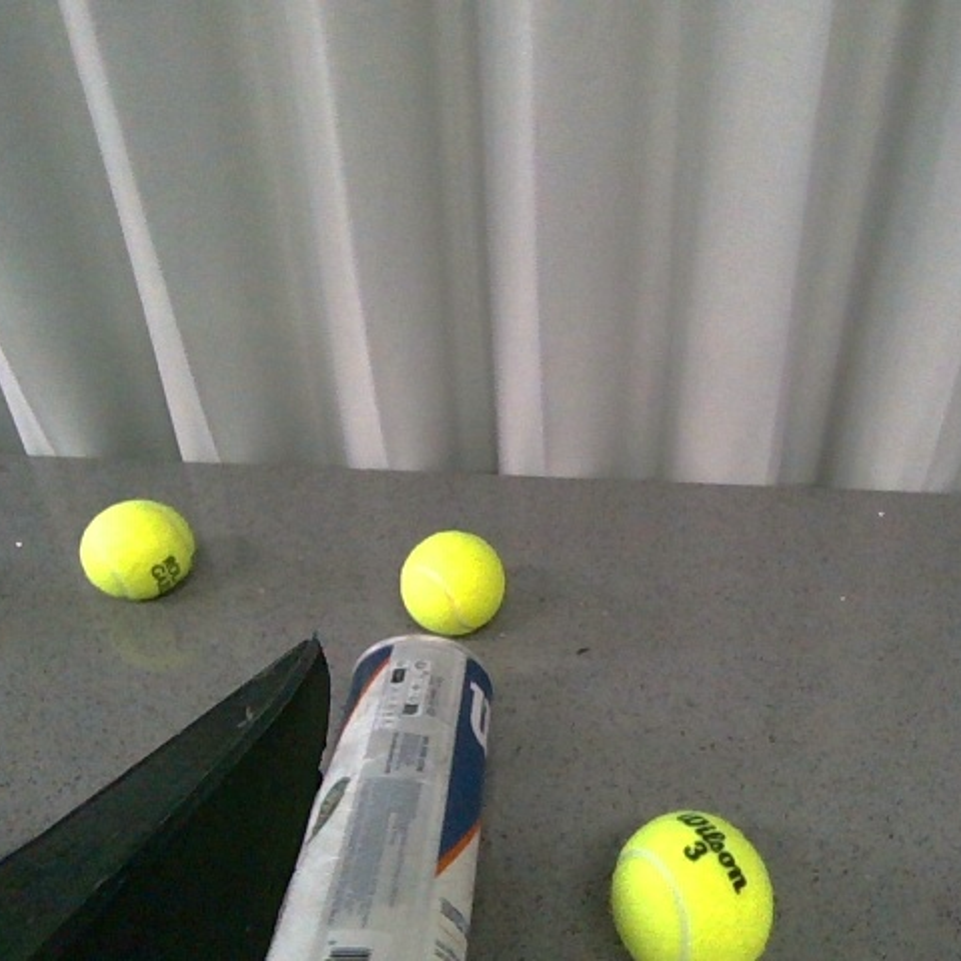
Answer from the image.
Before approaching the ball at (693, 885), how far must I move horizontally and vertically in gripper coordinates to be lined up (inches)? 1.4in to the right and 8.6in down
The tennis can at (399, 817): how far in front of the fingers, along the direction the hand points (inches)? approximately 5.0in
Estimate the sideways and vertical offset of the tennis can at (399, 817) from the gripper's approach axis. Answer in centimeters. 8.0cm to the left and 19.6cm down
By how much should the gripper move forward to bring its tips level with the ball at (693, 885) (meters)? approximately 0.114m
